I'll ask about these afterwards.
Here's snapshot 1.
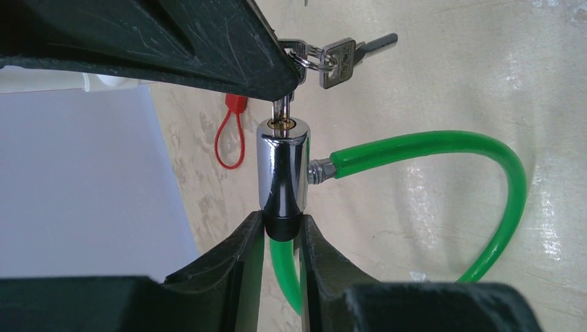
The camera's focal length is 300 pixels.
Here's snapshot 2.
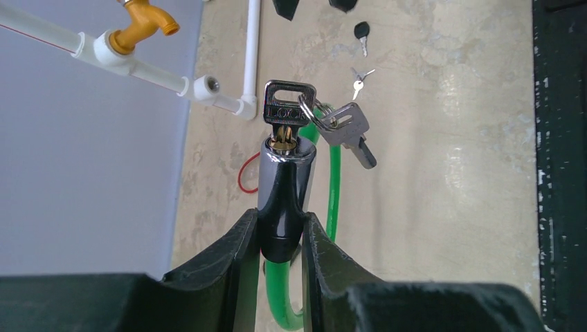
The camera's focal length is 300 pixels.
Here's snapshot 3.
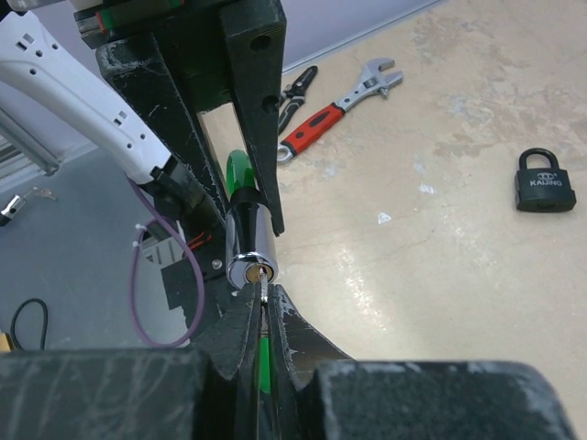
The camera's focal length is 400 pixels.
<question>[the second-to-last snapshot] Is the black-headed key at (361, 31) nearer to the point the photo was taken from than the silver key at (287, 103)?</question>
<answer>No.</answer>
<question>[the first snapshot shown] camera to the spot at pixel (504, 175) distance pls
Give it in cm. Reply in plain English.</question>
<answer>24.7 centimeters, roughly.</answer>
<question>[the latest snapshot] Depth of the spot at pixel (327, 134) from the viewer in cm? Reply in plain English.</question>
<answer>About 61.8 centimeters.</answer>
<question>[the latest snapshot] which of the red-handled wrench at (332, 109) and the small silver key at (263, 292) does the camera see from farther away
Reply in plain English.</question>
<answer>The red-handled wrench, I'd say.</answer>
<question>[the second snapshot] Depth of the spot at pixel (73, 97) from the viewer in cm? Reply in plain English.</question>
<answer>58.6 centimeters from the camera.</answer>
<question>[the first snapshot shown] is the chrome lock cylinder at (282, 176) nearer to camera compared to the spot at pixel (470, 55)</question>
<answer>Yes.</answer>
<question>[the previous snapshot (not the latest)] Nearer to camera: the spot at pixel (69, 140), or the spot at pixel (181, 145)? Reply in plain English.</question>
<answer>The spot at pixel (69, 140), I think.</answer>
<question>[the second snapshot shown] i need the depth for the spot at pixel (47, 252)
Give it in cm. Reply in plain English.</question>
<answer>The spot at pixel (47, 252) sits about 55.0 centimeters away.</answer>
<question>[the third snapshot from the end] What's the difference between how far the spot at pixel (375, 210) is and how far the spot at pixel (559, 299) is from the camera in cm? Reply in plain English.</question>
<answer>About 9.6 centimeters.</answer>
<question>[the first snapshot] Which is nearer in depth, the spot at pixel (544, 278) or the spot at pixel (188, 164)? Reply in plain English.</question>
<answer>It's the spot at pixel (544, 278).</answer>
